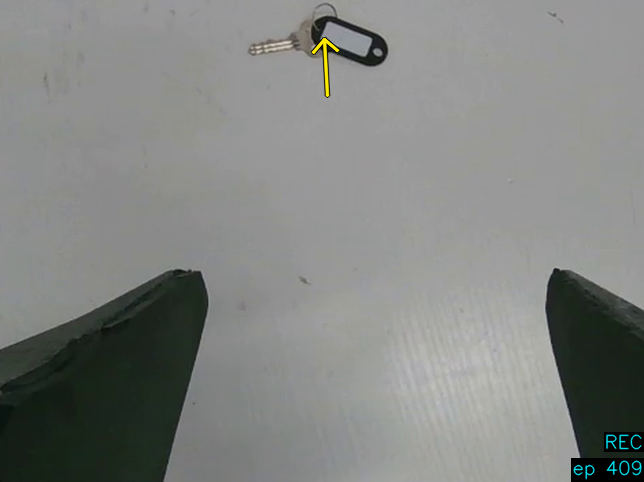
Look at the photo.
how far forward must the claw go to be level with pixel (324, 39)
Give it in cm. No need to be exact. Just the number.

23

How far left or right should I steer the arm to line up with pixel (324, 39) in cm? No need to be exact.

left 3

